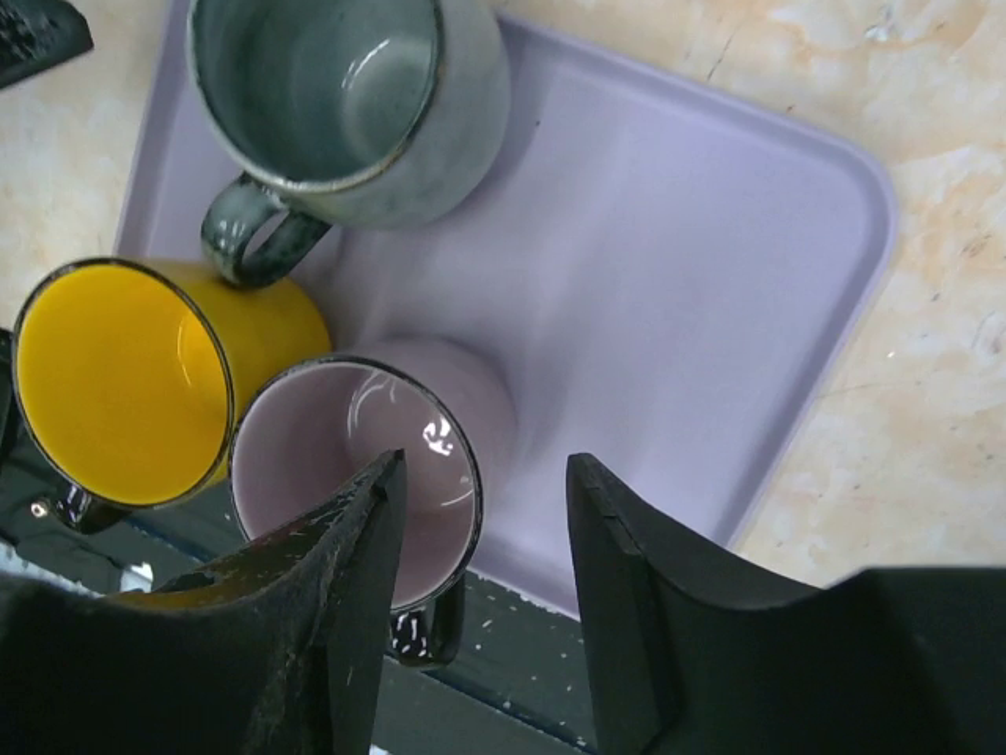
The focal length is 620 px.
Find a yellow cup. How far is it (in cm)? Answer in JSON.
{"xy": [142, 360], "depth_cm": 26.2}
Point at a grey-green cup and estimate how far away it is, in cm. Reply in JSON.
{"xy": [357, 110], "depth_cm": 25.4}
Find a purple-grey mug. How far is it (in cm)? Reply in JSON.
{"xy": [389, 408], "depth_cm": 27.2}
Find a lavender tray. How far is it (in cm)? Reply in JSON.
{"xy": [668, 250], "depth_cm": 24.9}
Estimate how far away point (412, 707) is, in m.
0.31
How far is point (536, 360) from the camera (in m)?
0.27
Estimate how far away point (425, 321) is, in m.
0.27
